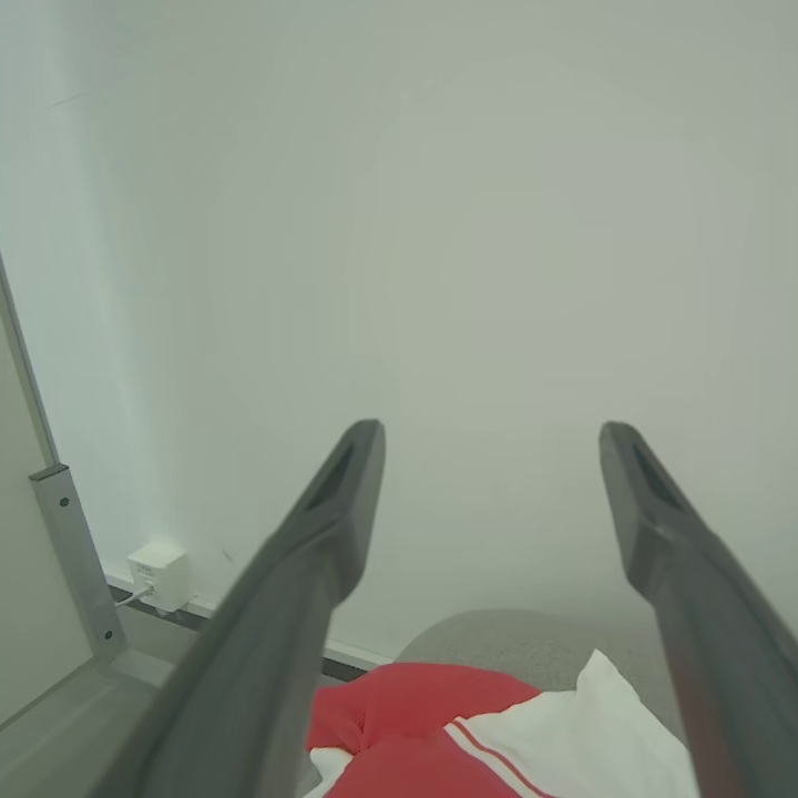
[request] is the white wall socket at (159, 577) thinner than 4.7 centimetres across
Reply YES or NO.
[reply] NO
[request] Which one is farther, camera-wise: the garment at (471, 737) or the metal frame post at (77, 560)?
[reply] I'd go with the metal frame post.
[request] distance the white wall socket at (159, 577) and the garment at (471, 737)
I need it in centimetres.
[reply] The distance is about 72.1 centimetres.
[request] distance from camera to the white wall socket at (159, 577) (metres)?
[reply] The white wall socket at (159, 577) sits about 0.834 metres away.
